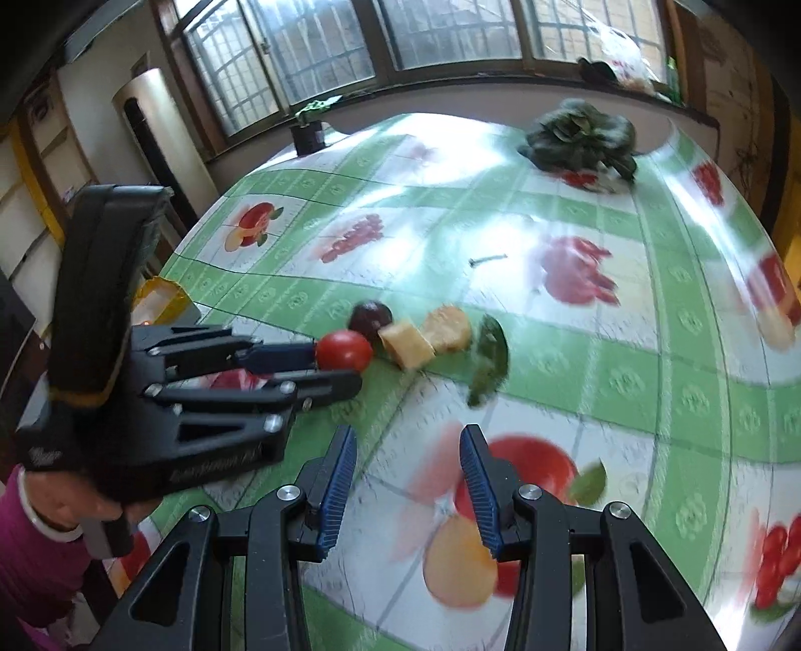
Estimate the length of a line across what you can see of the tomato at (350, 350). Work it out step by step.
Real size: about 3.4 cm
Opposite edges: (315, 348), (372, 352)
Apparent size = sqrt((372 - 315)^2 + (352 - 348)^2) = 57 px
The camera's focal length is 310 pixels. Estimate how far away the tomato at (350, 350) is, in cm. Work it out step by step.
Depth = focal length * real size / apparent size = 310 * 3.4 / 57 = 18.5 cm
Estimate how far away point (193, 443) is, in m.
0.084
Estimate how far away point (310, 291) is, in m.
0.262
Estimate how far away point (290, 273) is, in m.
0.292
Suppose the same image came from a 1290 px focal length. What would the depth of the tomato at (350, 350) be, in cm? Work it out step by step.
Depth = focal length * real size / apparent size = 1290 * 3.4 / 57 = 76.9 cm
